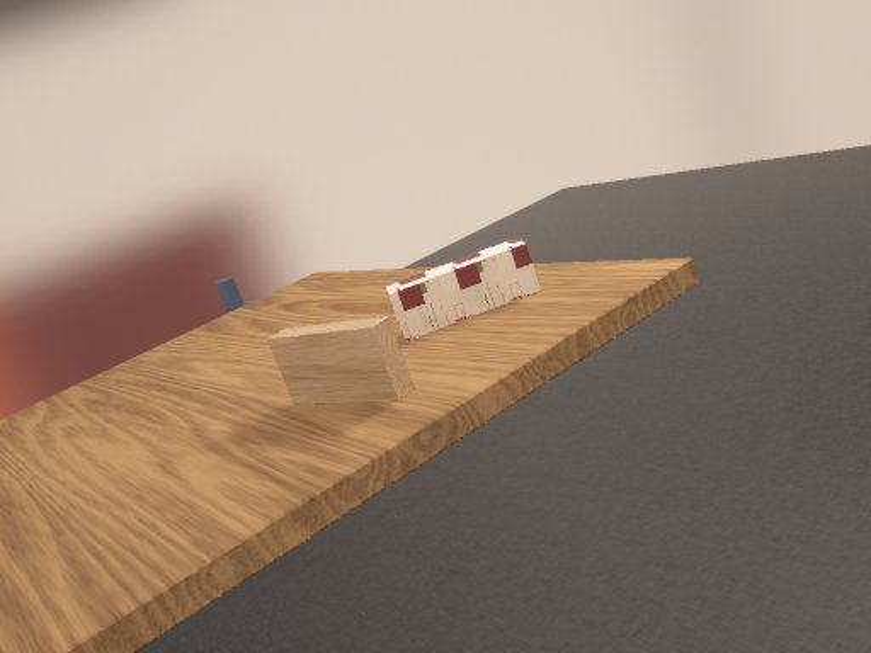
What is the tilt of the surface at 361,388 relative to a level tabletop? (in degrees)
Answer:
approximately 90°
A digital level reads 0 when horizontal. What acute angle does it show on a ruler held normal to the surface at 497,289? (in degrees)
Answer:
approximately 0°
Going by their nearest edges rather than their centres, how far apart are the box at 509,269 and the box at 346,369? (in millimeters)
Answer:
approximately 120 millimetres
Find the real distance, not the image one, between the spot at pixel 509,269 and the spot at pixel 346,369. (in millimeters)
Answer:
approximately 247 millimetres
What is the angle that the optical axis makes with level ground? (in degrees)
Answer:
approximately 15°
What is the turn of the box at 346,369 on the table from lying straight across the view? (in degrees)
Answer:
approximately 37°
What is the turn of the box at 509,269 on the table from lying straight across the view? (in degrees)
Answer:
approximately 9°
